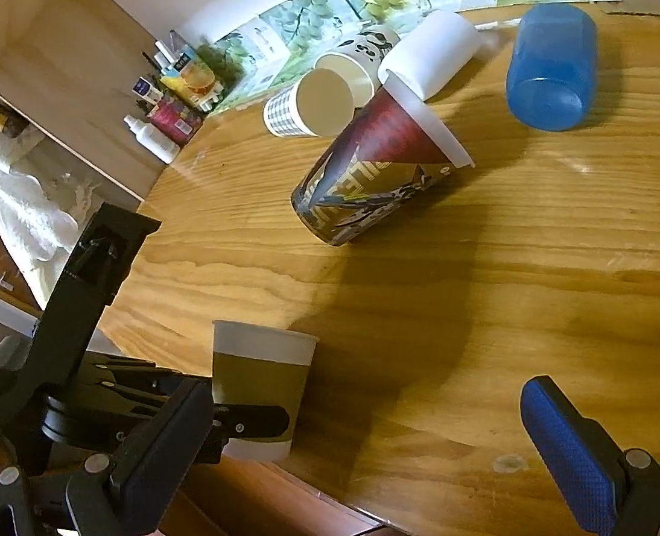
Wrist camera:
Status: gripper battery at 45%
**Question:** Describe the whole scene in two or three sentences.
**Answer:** Several cups are on a wooden tabletop, some of them lying on their sides. A black gripper reaches in from the lower left beside one cup, and a dark finger with a blue pad shows at the lower right. Small bottles and other items stand at the upper left, near a leafy green patterned covering along the back.

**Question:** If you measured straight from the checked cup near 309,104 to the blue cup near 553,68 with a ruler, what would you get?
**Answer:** 22.2 centimeters

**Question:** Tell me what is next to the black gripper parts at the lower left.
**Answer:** A cup with a white rim and a brownish-green band is next to them.

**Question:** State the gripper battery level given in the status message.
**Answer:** 45%

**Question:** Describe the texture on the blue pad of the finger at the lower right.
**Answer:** The blue pad has a fine, grid-like texture of small bumps.

